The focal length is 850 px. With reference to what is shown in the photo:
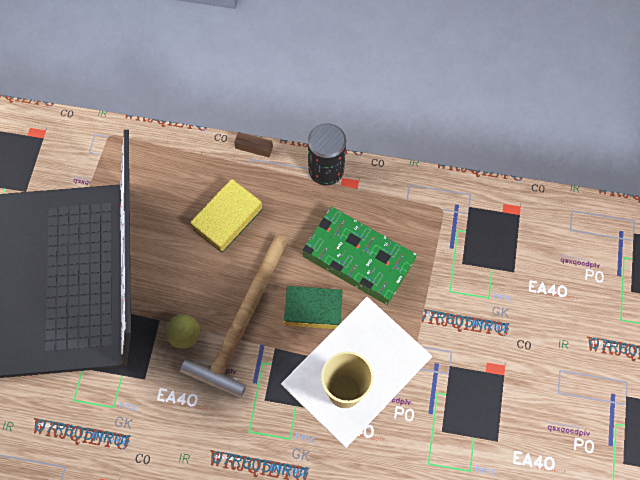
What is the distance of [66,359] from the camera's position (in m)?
1.421

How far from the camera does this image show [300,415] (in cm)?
140.2

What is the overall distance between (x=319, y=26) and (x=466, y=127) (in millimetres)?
535

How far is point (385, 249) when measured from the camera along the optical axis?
146.6 centimetres

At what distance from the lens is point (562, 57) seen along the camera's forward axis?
8.134 ft

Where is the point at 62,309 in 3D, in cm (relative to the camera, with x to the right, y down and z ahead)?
(-44.1, 11.9, 145.1)

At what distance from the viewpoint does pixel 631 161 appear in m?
2.360

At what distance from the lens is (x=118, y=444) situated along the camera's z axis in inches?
54.48

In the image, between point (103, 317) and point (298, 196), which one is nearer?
point (103, 317)

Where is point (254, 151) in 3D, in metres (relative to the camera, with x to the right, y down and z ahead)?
(-0.121, -0.164, 1.564)

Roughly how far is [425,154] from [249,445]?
1.208 meters

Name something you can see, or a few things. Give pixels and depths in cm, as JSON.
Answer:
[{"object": "cup", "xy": [347, 378], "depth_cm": 115.1}, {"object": "ball", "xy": [182, 331], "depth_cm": 139.4}]

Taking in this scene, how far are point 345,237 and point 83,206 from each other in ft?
1.557

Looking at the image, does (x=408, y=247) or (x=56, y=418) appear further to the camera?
(x=408, y=247)

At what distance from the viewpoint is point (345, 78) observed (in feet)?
8.038

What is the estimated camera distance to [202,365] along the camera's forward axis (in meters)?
1.410

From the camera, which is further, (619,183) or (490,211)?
(619,183)

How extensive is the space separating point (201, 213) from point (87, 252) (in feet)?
0.694
